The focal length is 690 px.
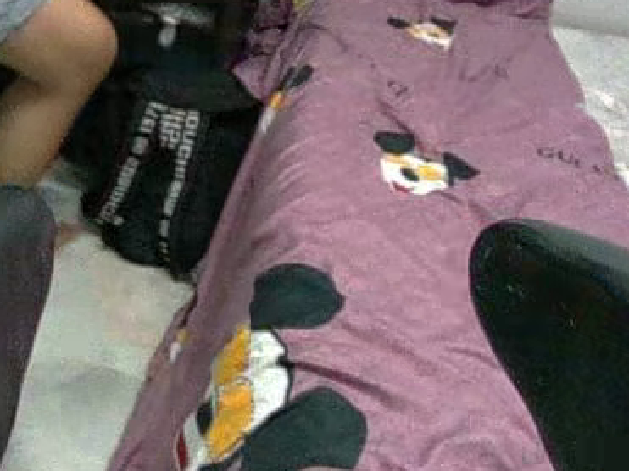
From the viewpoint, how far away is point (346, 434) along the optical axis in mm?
487

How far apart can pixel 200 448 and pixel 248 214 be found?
310 millimetres

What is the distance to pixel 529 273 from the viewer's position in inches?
3.65

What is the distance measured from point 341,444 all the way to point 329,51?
28.41 inches

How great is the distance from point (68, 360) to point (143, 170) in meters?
0.337

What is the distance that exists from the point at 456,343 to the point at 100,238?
0.844m

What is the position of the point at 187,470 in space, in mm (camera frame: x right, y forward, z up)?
(-103, 554, -188)

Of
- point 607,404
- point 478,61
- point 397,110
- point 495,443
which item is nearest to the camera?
point 607,404

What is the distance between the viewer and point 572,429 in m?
0.086

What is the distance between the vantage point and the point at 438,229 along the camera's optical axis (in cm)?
74.0

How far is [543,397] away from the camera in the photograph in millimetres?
93

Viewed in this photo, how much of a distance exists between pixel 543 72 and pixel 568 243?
113.1 centimetres

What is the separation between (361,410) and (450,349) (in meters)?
0.114

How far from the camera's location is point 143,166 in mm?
1152

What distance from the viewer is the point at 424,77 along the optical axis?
1047mm

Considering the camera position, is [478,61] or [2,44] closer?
[2,44]

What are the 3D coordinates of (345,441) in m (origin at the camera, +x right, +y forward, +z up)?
(0.019, 0.482, -0.139)

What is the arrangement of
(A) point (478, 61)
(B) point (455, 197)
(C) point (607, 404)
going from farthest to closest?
(A) point (478, 61) → (B) point (455, 197) → (C) point (607, 404)

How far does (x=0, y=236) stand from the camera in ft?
0.247

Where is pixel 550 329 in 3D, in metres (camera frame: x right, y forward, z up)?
(0.029, 0.090, -0.011)

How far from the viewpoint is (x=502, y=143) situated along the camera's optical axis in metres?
0.921

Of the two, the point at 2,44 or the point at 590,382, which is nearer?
the point at 590,382

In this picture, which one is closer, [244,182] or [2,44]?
[2,44]
